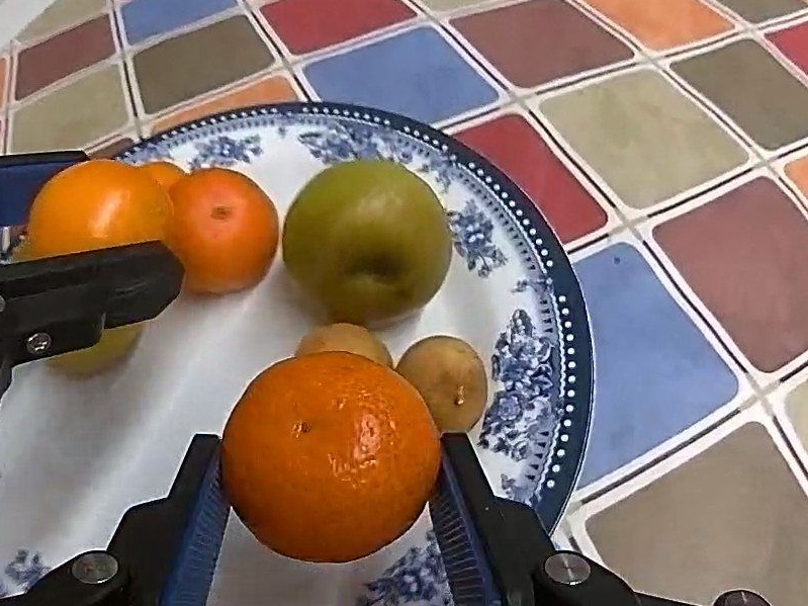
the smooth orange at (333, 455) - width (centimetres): 4.0
